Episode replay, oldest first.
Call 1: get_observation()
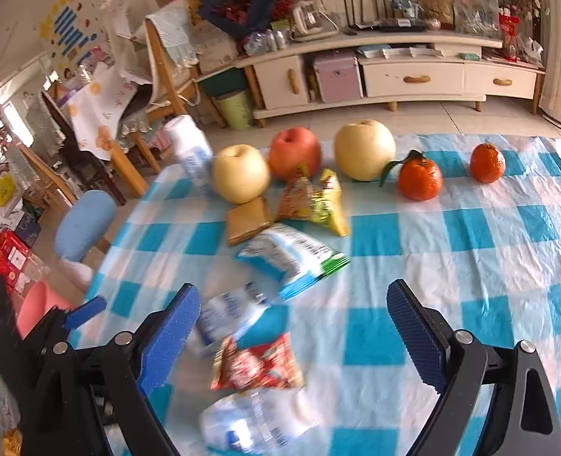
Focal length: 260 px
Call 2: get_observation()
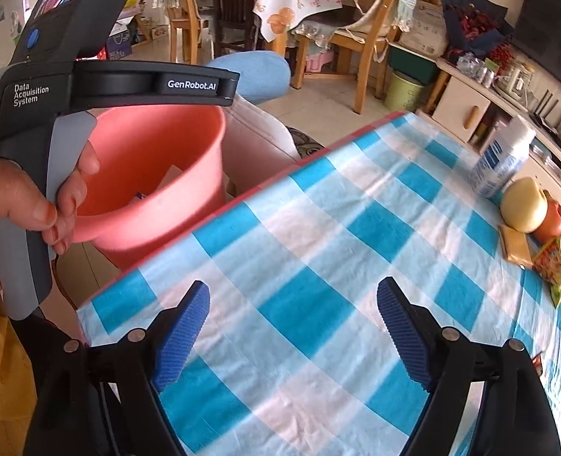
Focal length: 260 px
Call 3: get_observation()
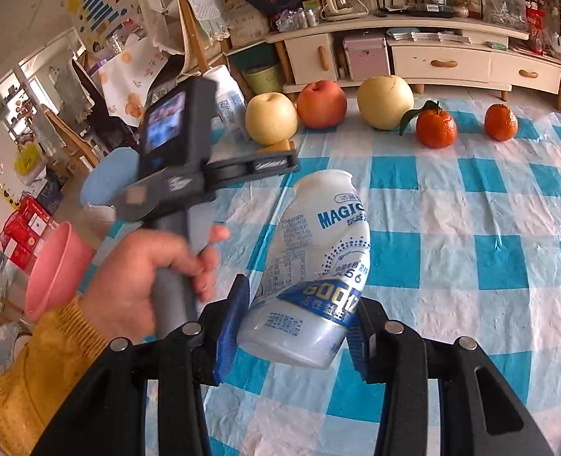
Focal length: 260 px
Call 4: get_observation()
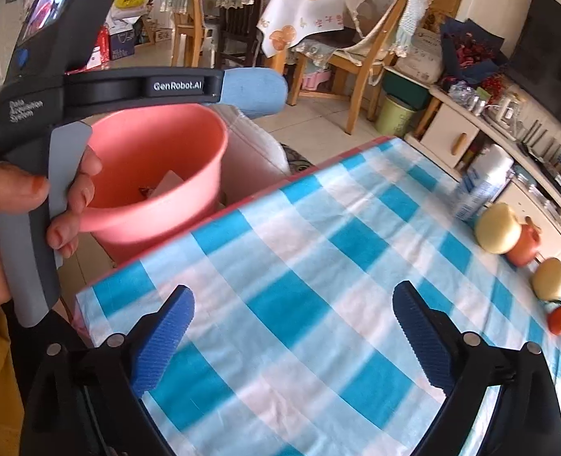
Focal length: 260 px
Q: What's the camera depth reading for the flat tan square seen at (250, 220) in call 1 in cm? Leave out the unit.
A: 32.2
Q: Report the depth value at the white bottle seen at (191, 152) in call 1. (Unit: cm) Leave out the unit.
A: 32.6
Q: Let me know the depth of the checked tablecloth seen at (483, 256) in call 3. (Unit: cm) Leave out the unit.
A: 17.3
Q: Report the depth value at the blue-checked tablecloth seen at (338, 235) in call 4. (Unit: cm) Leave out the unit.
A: 27.4
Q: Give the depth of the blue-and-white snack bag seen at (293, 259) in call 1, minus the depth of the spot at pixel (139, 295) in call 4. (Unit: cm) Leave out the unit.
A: 4.4
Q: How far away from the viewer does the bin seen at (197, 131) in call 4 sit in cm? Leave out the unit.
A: 31.2
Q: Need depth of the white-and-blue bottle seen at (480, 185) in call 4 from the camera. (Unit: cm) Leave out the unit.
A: 28.0
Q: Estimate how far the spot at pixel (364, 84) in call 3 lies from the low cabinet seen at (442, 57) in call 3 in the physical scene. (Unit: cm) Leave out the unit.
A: 108.0
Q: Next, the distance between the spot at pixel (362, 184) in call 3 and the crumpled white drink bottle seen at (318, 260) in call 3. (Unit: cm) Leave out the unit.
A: 19.5
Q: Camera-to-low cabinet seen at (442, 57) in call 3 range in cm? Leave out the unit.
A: 84.1
